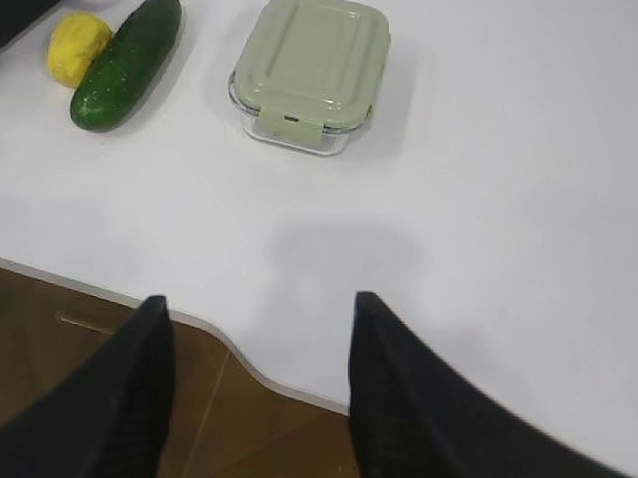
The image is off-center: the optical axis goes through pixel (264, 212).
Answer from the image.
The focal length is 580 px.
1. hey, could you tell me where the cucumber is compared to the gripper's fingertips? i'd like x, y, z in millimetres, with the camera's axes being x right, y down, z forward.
(-107, -144, 331)
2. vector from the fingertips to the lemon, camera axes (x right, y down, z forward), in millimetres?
(-146, -154, 335)
